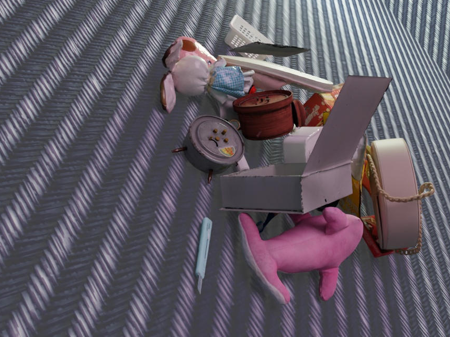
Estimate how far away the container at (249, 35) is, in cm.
119.4
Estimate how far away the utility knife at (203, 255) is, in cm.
68.5
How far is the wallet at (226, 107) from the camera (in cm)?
98.4
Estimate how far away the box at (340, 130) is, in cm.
74.3
